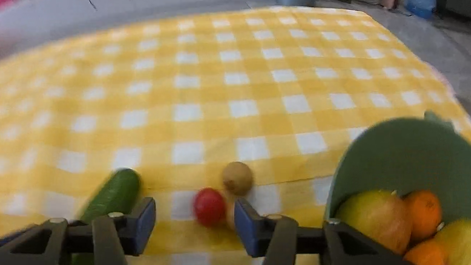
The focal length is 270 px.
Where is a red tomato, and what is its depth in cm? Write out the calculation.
Pixel: (209, 206)
Edge pixels: (209, 187), (209, 227)
Apparent size = 227 − 187 = 40 px
Physical size ≈ 3.0 cm
Distance from the camera = focal length × physical size / apparent size = 270 × 3.0 / 40 = 20.2 cm
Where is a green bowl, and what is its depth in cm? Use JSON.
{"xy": [415, 157], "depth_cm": 15.5}
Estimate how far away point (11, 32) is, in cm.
142.4
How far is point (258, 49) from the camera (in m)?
0.36
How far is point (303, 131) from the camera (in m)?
0.26
